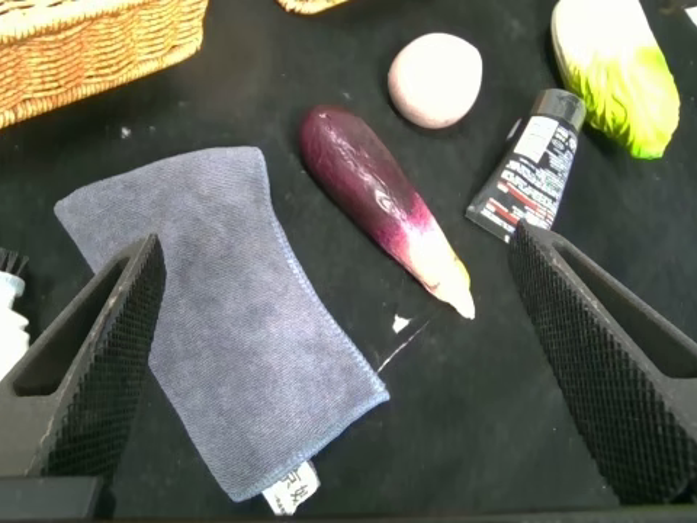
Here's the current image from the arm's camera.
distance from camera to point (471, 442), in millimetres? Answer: 301 mm
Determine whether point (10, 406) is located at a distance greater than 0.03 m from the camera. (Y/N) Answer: Y
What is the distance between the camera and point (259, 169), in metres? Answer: 0.273 m
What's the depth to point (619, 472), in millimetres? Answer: 88 mm
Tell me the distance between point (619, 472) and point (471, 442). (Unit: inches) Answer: 9.0 in
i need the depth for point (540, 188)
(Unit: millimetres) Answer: 373 mm
